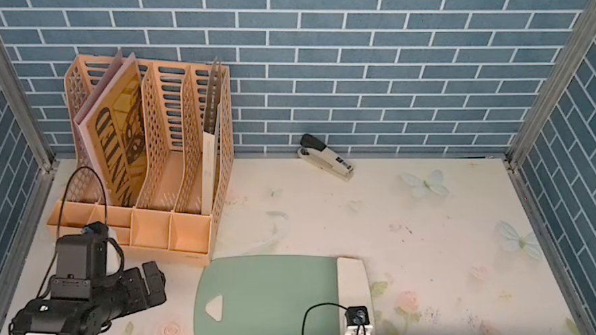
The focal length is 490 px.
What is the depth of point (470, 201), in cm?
115.7
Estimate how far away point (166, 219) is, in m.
0.997
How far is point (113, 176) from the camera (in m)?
0.998
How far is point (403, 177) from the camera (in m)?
1.203
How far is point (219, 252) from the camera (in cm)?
105.0
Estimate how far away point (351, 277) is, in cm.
96.2
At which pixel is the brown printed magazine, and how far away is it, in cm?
(111, 124), 95.4 cm
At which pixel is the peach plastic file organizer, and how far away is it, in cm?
(166, 218), 99.8 cm
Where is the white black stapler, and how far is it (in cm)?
(311, 149), 119.7 cm
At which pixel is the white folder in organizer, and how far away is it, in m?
(208, 137), 0.852 m
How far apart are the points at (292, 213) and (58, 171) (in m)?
0.583
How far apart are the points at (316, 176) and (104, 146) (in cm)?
50.8
